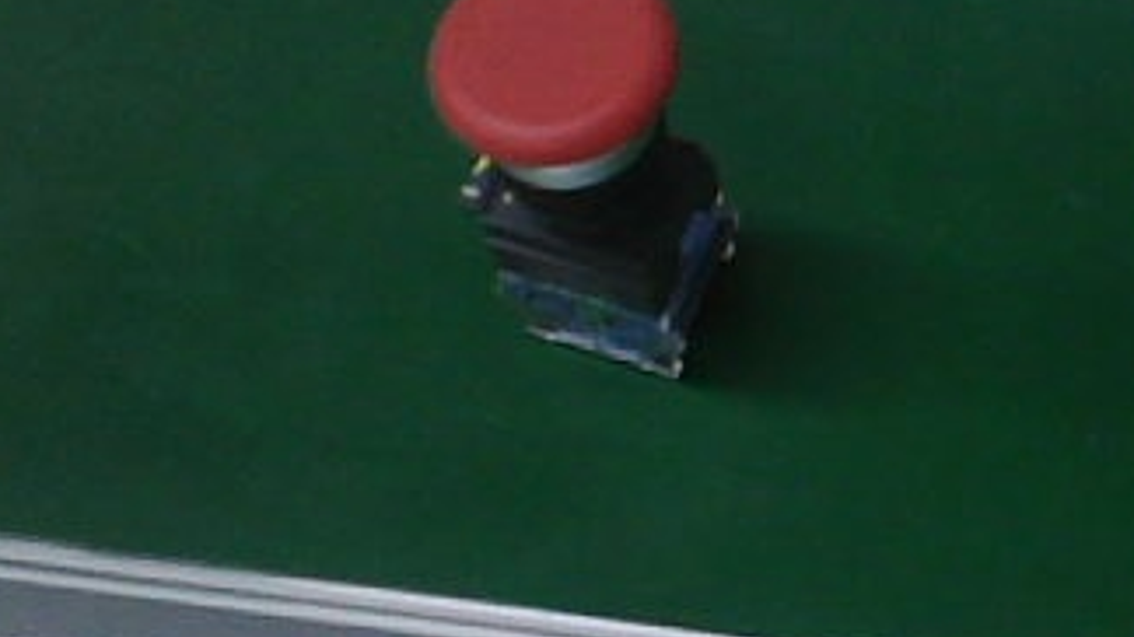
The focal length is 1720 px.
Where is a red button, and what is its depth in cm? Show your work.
Pixel: (558, 47)
Endpoints: (428, 59), (677, 59)
Size in pixels = 677 - 428 = 249 px
True size ≈ 3.8 cm
Depth = focal length · true size / size in pixels = 1720 · 3.8 / 249 = 26.2 cm
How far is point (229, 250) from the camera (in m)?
0.337
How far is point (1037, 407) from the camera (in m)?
0.311
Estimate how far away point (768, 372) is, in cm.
31.8
